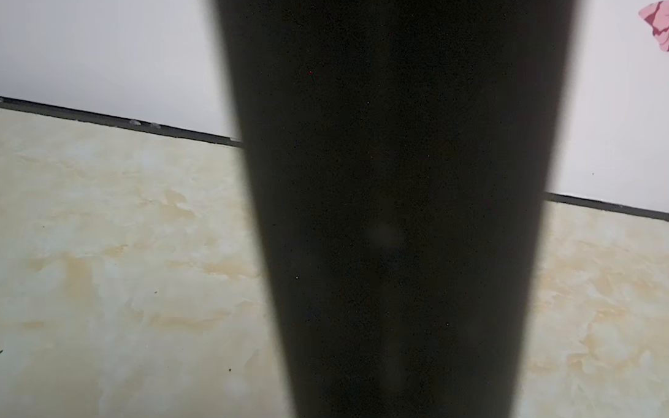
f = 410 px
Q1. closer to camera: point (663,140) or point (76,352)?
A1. Point (76,352).

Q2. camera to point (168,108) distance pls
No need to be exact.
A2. Approximately 56 cm.

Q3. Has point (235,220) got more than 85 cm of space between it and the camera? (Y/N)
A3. N.

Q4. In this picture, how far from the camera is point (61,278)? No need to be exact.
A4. Approximately 38 cm.

